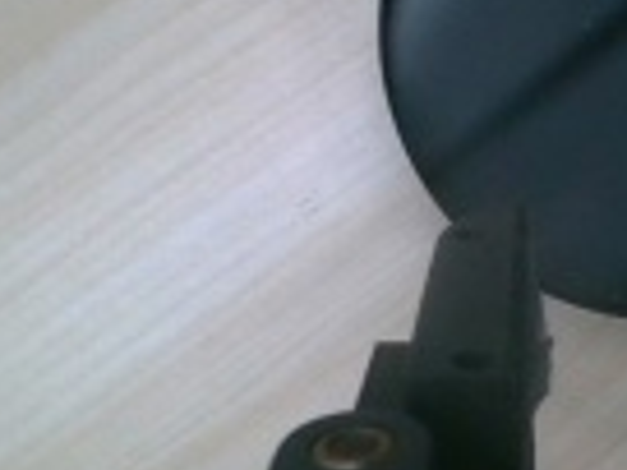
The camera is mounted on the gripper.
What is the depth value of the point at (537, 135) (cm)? 28.0
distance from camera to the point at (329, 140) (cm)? 29.0
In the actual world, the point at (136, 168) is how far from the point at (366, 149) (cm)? 6.5
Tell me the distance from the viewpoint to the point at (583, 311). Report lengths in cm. 28.0
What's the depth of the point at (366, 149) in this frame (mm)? 289
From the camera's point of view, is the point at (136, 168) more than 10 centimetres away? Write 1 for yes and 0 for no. 1
